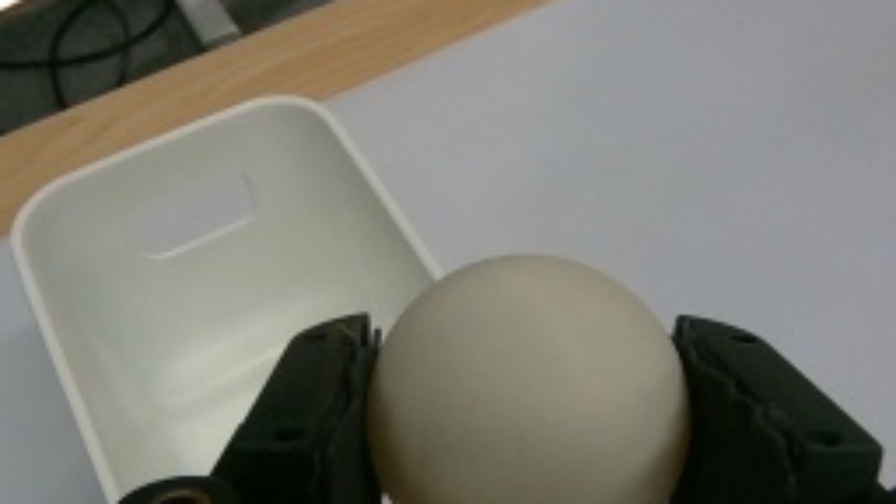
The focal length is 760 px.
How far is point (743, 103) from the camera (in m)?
0.359
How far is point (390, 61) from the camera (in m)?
0.419
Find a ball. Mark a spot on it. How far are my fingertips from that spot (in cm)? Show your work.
Where the fingertips would meet: pixel (516, 404), depth ≈ 11.4 cm
Ball: pixel (526, 414), depth ≈ 8.3 cm
Ahead = object depth − fingertip depth = 8.3 − 11.4 = -3.1 cm
Right of the fingertips ≈ -0.1 cm
Down from the fingertips ≈ -0.1 cm
Total distance = √(ahead² + right² + down²) = √((-3.1)² + (-0.1)² + (-0.1)²) = 3.1 cm
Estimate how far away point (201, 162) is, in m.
0.238
